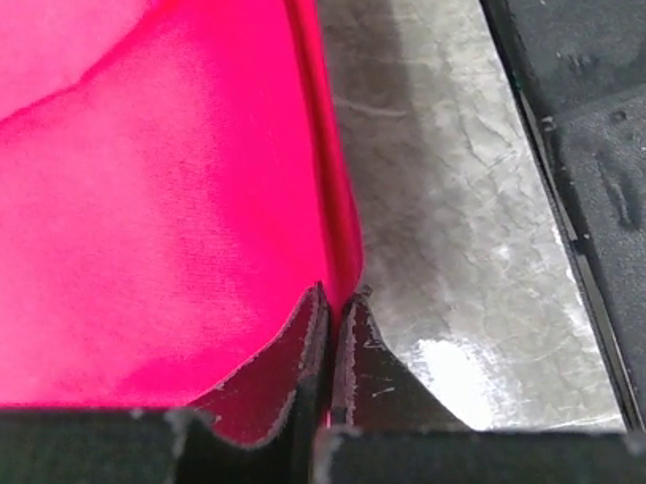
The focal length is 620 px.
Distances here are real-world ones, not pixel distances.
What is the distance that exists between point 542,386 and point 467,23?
107 mm

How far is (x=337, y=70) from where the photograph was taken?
0.593ft

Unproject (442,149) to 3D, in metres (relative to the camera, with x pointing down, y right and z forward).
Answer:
(-0.026, 0.034, 0.176)

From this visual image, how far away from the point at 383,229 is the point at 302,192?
27 millimetres

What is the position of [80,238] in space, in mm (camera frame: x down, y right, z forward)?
(-1, -78, 206)

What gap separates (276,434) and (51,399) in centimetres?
18.1

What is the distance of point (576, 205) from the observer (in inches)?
6.60

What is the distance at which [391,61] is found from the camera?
0.18 m

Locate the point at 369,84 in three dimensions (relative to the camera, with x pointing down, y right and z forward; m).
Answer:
(-0.045, 0.013, 0.179)

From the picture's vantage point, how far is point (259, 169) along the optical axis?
0.599 ft

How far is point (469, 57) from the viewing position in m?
0.17

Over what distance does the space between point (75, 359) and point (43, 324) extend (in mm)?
16

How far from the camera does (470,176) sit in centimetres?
17.6

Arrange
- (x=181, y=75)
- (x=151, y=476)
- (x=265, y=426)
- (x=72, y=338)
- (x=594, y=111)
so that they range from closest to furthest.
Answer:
(x=151, y=476), (x=265, y=426), (x=594, y=111), (x=181, y=75), (x=72, y=338)

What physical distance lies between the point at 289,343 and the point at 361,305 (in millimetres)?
28

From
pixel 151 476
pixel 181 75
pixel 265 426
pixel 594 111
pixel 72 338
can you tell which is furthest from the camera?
pixel 72 338

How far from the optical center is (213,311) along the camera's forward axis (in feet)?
0.65

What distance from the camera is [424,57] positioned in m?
0.17

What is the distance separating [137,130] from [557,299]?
0.14m

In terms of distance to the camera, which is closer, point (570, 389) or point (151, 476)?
point (151, 476)

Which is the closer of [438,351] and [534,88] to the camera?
[534,88]

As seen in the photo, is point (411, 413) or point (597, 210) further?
point (597, 210)

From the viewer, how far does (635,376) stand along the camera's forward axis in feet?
0.56
